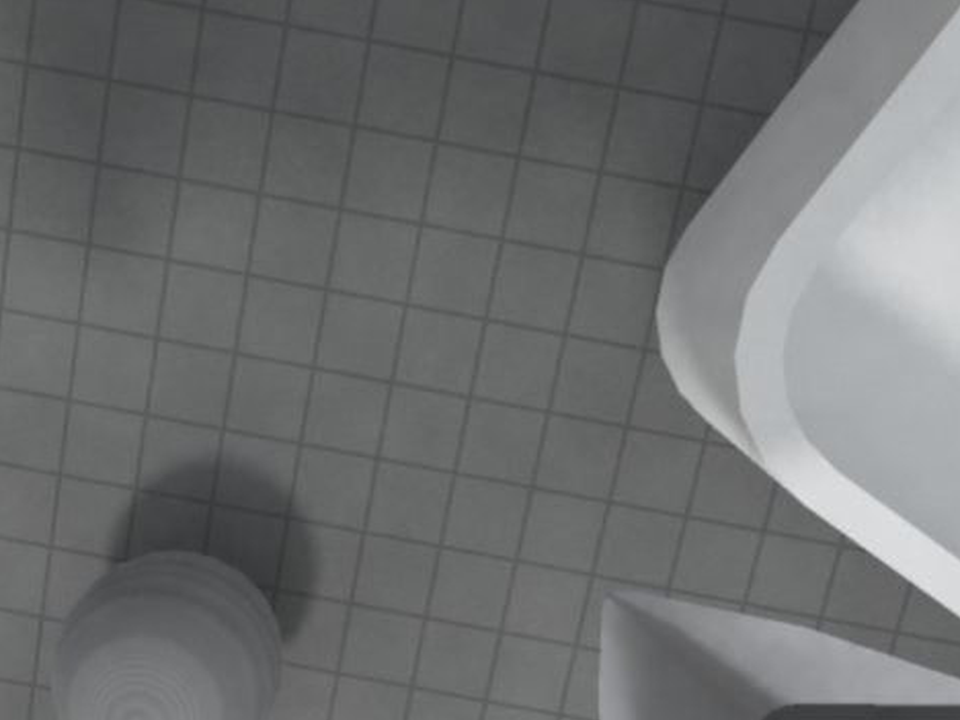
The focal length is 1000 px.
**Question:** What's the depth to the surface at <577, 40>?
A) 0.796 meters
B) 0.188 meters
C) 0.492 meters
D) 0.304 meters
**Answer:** B)

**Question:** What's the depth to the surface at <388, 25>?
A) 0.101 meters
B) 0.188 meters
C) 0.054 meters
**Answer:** B)

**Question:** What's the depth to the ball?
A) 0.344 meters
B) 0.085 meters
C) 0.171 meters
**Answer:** C)

